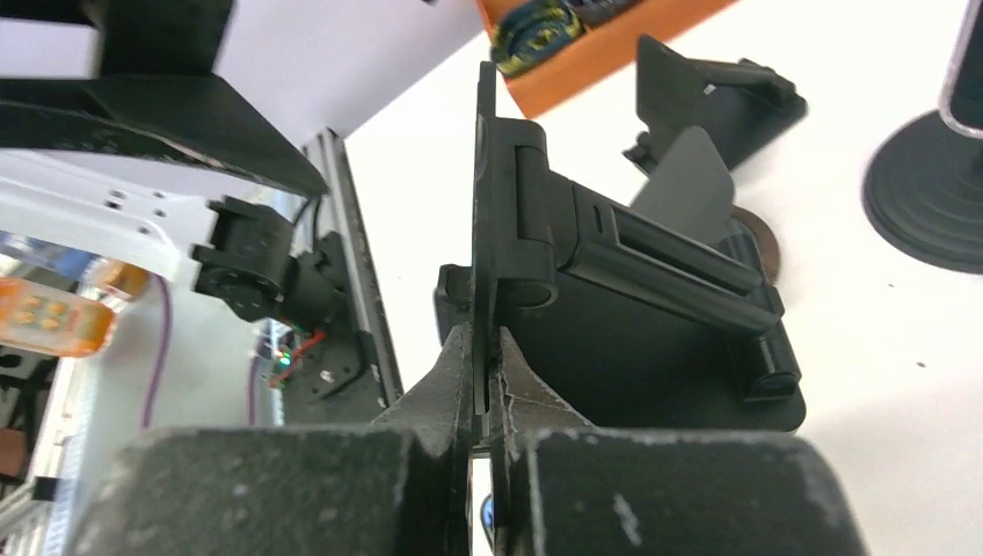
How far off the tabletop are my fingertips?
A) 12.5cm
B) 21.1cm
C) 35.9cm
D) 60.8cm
B
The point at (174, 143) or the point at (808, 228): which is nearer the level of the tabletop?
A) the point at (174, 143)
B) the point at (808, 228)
B
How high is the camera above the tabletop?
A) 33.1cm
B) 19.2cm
A
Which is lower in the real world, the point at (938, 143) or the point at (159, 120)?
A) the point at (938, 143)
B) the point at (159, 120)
A
